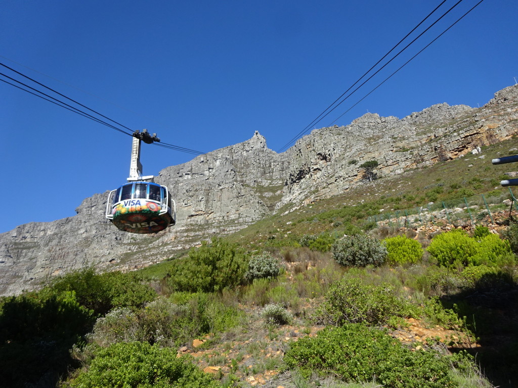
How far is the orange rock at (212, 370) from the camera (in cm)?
491.4
